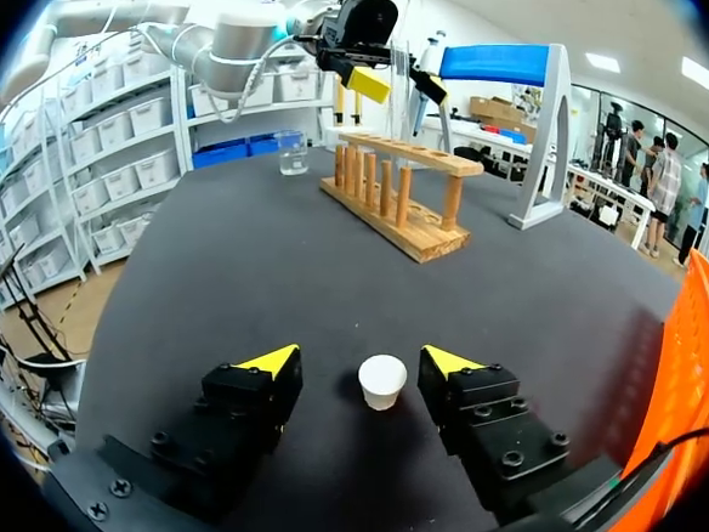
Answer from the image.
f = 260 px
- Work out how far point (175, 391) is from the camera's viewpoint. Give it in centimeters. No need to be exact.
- 11 centimeters
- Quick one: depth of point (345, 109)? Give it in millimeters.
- 2159 millimeters
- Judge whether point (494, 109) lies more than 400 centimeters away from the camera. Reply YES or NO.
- NO
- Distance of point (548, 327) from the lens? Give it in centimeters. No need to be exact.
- 15 centimeters
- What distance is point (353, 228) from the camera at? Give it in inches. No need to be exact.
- 11 inches
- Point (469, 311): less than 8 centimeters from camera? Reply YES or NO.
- NO
